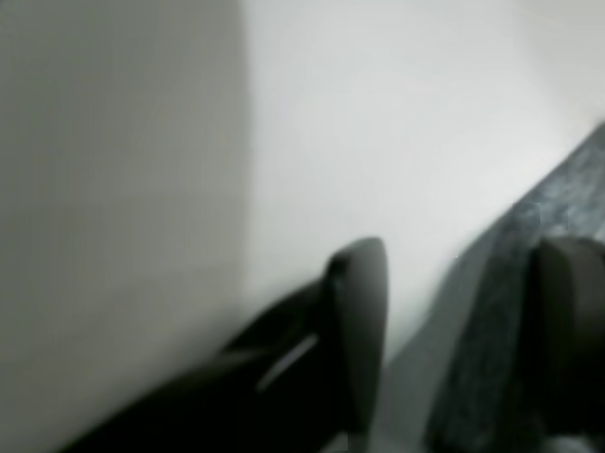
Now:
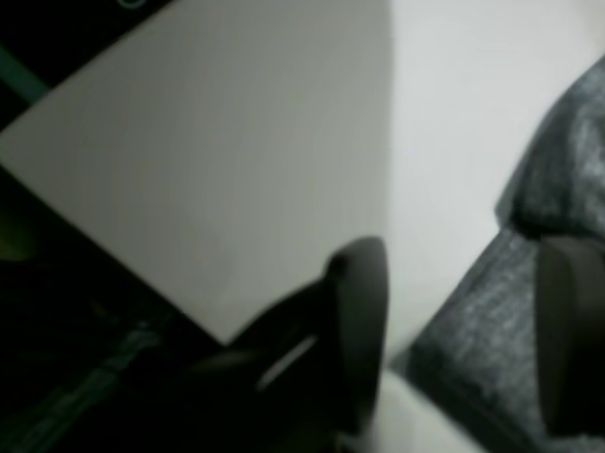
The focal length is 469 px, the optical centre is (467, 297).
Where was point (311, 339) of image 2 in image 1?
on the gripper
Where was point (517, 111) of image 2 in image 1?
[441, 258]
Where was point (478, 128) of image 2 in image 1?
hidden
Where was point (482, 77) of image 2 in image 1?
[389, 203]
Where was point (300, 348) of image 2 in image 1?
on the gripper
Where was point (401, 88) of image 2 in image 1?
[254, 226]
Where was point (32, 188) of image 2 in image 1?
out of view
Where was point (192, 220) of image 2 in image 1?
out of view
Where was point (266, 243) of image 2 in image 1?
out of view
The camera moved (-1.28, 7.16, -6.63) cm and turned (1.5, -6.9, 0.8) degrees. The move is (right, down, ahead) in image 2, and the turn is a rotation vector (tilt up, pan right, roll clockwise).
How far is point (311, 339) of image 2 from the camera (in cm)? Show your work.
Match in image 1: it moves with the camera, so can't triangulate
Depth by eye ≈ 8.1 cm
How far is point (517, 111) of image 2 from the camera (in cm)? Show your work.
Match in image 1: (441, 258)
Lens distortion: small
Corrected for the turn = (441, 258) rotated by (-1.5, 6.9, -0.8) degrees = (497, 270)
Shift in y = 270 - 111 = 159 px
Pixels from centre = 270 - 297 = -27 px
Depth = (focal length × move down - pixels from centre × move ahead) / shift = (469 × 7.16 - (-27) × (-6.63)) / 159 = (3358.04 - 179.01) / 159 = 3179.03 / 159 = 20.0 cm
